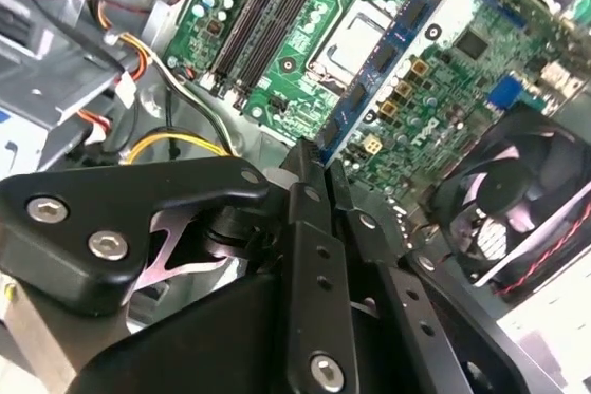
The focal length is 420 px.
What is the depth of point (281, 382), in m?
0.061
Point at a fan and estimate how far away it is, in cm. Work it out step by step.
Position in the image: (505, 204)
Opposite edges: (458, 259), (569, 133)
Apparent span = sqrt((569 - 458)^2 + (259 - 133)^2) = 168 px
True span ≈ 9.3 cm
Distance = focal length * true span / apparent span = 420 * 9.3 / 168 = 23.3 cm
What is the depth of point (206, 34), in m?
0.298
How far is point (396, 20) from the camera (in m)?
0.152
